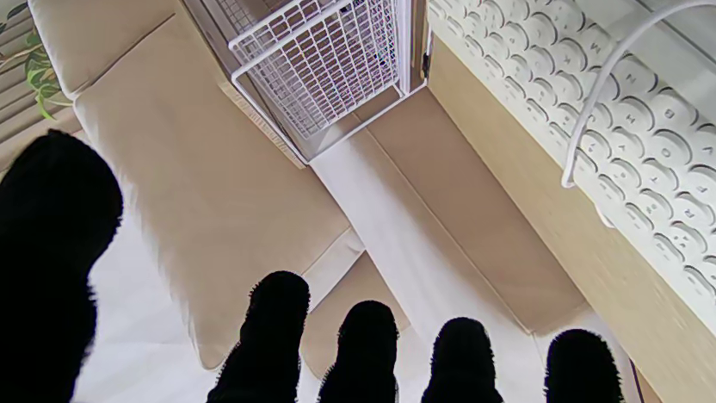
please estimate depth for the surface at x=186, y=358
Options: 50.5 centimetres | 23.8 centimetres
50.5 centimetres
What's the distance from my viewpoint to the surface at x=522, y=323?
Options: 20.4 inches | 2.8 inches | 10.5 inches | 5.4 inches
20.4 inches
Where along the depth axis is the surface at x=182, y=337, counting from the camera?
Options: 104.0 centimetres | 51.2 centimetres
51.2 centimetres
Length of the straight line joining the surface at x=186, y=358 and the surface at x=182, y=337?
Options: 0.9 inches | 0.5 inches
0.9 inches
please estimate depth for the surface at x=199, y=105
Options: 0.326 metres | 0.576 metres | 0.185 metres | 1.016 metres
0.576 metres
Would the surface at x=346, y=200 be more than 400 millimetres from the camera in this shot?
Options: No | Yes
Yes
